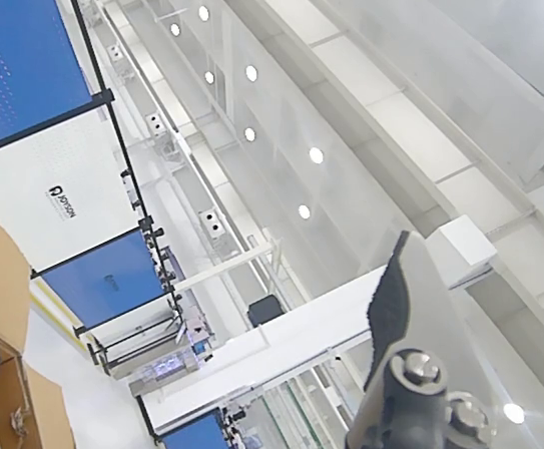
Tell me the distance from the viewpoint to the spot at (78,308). 437 centimeters.
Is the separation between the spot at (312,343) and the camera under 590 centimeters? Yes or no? No.
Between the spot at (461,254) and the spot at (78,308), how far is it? 552 centimeters.
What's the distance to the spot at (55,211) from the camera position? 315 centimeters.
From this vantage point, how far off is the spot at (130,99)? 945 centimeters.
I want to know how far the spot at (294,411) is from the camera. 867 centimeters.
